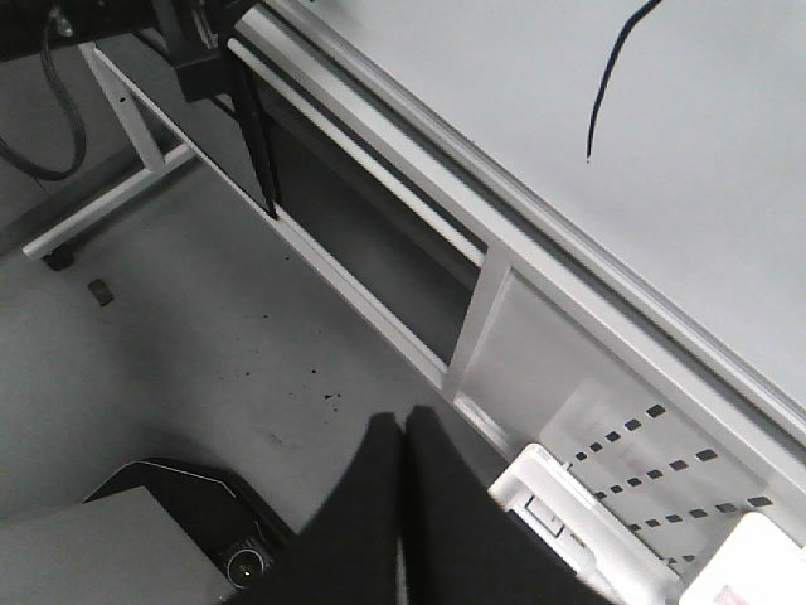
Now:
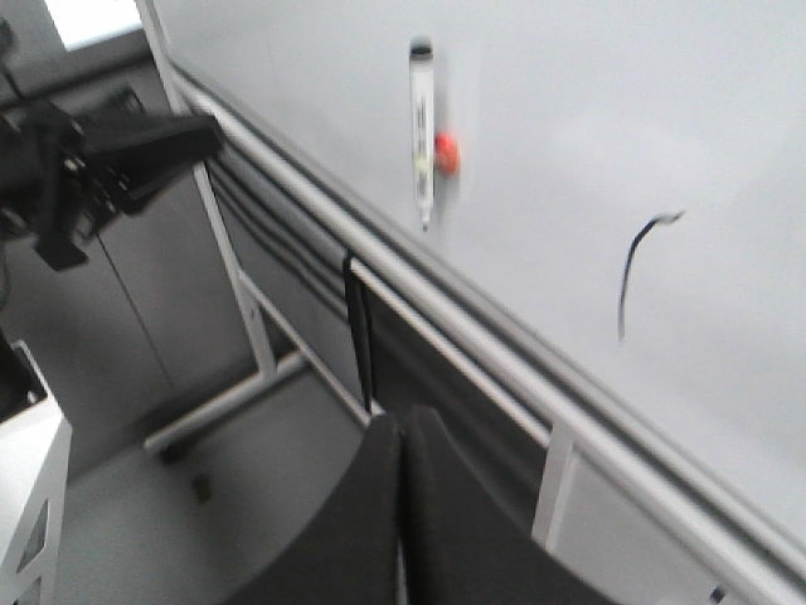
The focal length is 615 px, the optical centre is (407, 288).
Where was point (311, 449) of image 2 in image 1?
[217, 244]
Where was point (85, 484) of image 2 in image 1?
out of view
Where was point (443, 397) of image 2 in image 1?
[359, 204]
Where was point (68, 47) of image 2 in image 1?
out of view
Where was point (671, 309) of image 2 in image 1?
[666, 121]
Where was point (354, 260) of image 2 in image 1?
[231, 36]
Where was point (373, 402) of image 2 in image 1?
[278, 208]
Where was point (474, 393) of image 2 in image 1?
[394, 203]
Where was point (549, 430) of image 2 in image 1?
[484, 251]
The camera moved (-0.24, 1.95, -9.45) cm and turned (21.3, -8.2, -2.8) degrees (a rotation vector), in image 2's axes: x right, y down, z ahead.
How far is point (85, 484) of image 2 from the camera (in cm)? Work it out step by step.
Match in image 1: out of view, so can't triangulate
Depth ≈ 129.0 cm
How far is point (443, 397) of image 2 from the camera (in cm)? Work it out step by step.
Match in image 1: (359, 204)
Lens distortion: small
Corrected for the turn = (359, 204) rotated by (-21.3, 8.2, 2.8) degrees = (447, 436)
Disparity in y = 436 - 397 = 39 px
Pixels from centre = 436 - 288 = 148 px
Depth = (focal length * move down - pixels from centre * move ahead) / disparity = (615 * 1.95 - 148 * (-9.45)) / 39 = (1199.25 - (-1398.6)) / 39 = 2597.85 / 39 = 66.6 cm
